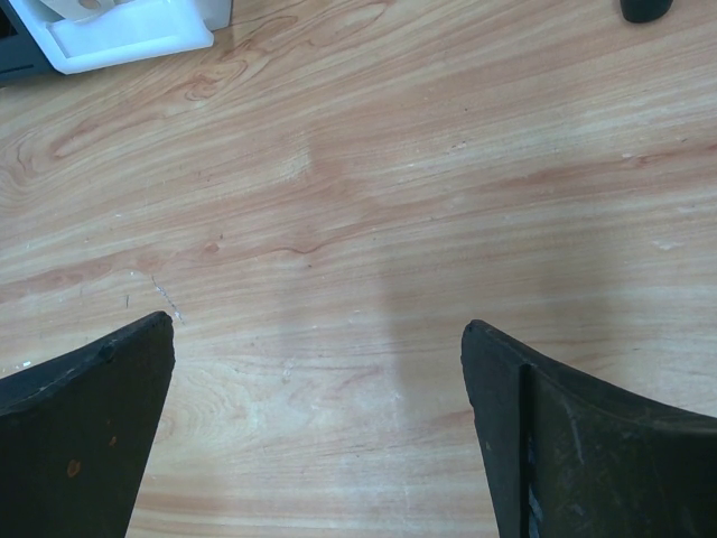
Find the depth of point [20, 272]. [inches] About 13.1 inches
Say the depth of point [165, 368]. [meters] About 0.138 meters
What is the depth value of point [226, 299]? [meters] About 0.257 meters
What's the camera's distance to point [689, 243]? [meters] About 0.178 meters
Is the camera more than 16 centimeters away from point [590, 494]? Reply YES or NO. NO
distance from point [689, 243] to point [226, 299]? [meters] About 0.208 meters
